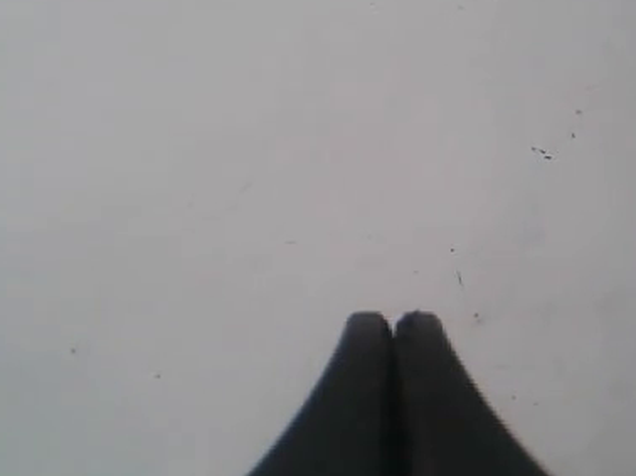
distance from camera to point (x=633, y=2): 35.0 cm
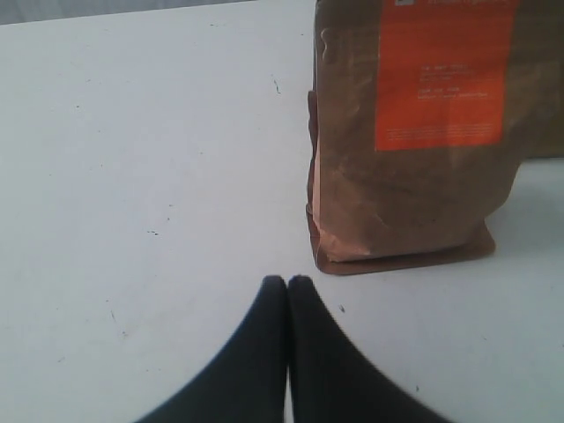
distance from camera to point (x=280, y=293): 10.4 cm
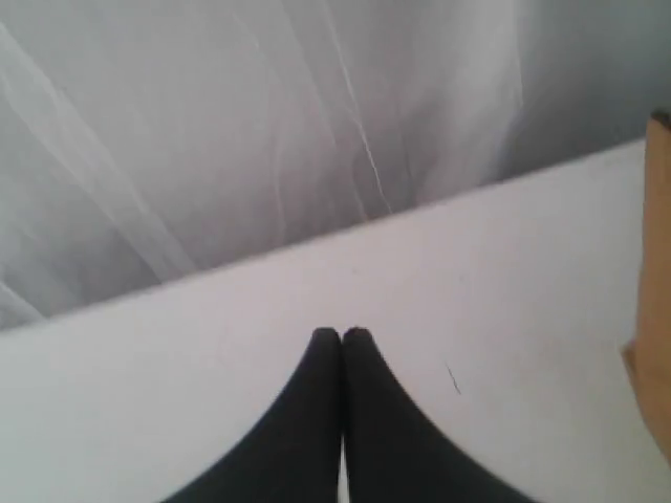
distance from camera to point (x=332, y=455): 7.1 cm
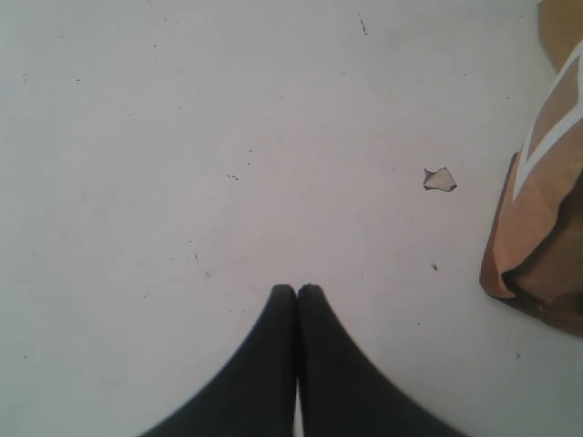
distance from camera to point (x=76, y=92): 37.6 cm
